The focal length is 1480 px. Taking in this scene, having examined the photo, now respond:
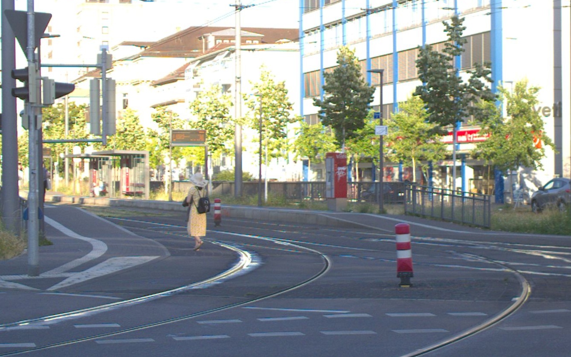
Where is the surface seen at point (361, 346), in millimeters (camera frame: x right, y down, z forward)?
(661, 1463, 12957)

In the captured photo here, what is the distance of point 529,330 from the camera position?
14.2m

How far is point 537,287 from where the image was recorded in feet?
63.5

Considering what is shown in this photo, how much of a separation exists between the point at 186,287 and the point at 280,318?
15.1 ft

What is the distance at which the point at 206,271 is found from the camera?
74.0 feet

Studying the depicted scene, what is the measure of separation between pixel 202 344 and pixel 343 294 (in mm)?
5316

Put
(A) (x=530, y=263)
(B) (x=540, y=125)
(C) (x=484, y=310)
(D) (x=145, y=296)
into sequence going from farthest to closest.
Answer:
(B) (x=540, y=125) → (A) (x=530, y=263) → (D) (x=145, y=296) → (C) (x=484, y=310)

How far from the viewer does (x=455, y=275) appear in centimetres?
2103

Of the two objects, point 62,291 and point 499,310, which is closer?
point 499,310

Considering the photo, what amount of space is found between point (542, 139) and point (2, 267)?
50.0 meters

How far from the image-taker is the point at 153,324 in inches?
593

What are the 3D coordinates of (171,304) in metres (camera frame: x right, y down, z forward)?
(-1.31, 1.45, 17.06)

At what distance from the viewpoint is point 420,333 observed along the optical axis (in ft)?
45.6

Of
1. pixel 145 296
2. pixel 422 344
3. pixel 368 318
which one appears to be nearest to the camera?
pixel 422 344

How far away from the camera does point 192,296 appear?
1814 centimetres

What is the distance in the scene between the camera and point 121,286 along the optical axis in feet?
65.3

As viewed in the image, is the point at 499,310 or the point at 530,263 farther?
the point at 530,263

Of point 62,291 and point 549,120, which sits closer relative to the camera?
point 62,291

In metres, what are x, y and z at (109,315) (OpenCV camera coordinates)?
(-1.92, 1.48, 16.15)

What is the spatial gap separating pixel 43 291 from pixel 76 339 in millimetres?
5746

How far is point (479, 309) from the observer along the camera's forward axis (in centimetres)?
1616

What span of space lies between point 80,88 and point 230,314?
7.26 meters

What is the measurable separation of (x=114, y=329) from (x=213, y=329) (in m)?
0.98
